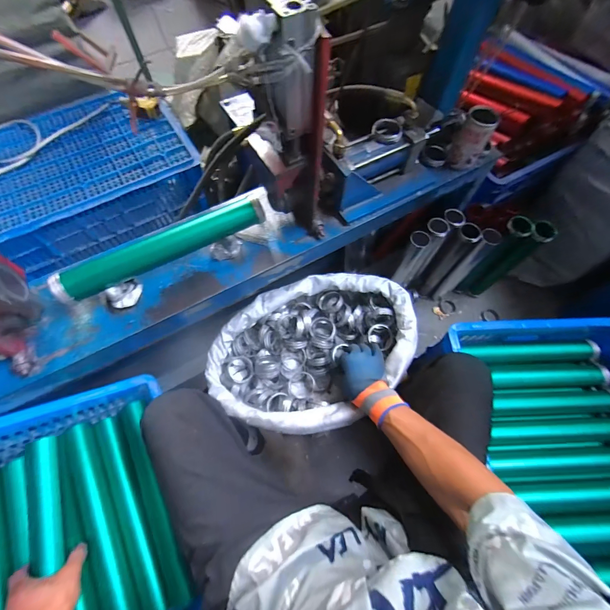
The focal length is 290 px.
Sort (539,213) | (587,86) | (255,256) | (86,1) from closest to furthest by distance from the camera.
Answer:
(255,256) < (587,86) < (539,213) < (86,1)

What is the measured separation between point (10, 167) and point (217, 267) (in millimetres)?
755

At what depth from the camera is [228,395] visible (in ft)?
2.05

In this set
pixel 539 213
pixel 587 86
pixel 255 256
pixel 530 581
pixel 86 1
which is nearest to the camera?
pixel 530 581

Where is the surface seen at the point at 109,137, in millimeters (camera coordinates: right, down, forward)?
(-579, -497, 860)

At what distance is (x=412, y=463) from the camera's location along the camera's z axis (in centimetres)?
42.8

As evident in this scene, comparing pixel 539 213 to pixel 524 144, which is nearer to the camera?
pixel 524 144

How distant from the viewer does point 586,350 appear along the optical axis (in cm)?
65.4

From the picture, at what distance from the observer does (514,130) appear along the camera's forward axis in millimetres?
820

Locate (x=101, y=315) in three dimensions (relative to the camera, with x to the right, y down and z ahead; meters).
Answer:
(-0.358, 0.018, 0.512)

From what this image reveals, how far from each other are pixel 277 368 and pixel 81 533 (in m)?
0.46

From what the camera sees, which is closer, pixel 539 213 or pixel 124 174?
pixel 124 174

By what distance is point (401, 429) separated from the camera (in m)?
0.45

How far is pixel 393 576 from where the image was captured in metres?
0.30

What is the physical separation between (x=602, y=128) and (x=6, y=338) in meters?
1.39

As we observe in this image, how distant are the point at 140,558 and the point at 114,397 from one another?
0.31m

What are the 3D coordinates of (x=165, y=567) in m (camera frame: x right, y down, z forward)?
(-0.251, 0.473, 0.523)

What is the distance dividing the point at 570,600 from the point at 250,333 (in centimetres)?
58.9

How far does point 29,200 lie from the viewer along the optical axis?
0.76 m

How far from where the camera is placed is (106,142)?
85.1 cm

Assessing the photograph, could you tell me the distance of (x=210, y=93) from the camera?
39.56 inches

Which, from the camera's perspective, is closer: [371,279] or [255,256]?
[255,256]

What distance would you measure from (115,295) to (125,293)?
2.4cm
